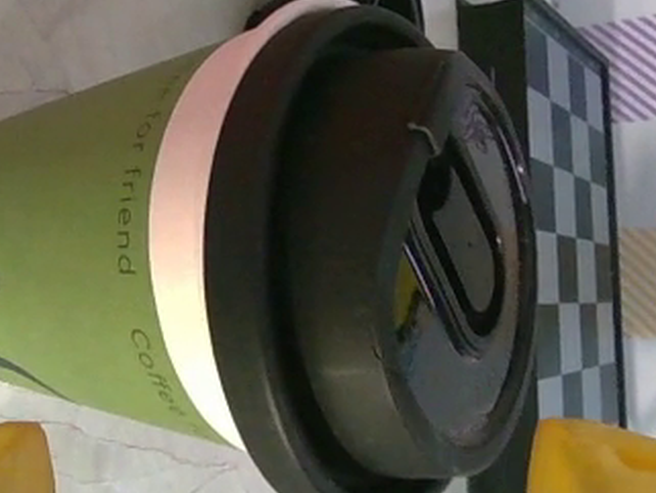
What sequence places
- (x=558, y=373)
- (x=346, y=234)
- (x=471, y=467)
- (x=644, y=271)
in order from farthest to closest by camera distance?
(x=644, y=271) > (x=558, y=373) > (x=471, y=467) > (x=346, y=234)

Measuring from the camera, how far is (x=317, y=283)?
0.358 ft

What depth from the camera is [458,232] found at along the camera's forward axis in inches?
5.14

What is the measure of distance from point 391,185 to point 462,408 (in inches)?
1.70

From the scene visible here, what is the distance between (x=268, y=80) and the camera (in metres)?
0.114

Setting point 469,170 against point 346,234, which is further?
point 469,170

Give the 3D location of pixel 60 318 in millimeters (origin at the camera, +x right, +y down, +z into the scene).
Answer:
(-47, 12, 140)

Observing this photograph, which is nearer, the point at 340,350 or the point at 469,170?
the point at 340,350

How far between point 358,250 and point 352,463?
1.36 inches

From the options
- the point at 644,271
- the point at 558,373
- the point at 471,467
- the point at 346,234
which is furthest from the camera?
the point at 644,271

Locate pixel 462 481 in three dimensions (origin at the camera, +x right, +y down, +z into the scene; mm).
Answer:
(72, 125, 451)

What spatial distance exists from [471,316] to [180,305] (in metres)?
0.048

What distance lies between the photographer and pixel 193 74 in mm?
129

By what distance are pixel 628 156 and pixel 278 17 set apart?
604mm

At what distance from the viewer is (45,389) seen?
16.5 centimetres

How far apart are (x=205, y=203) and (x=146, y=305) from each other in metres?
0.020

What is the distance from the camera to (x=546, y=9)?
481mm

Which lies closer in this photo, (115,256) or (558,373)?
(115,256)

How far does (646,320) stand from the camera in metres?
0.665

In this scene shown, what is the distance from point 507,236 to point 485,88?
0.028m

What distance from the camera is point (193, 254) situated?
0.115 m

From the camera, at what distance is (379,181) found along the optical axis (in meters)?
0.108

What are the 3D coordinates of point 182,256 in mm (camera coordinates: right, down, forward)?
(-21, 1, 116)
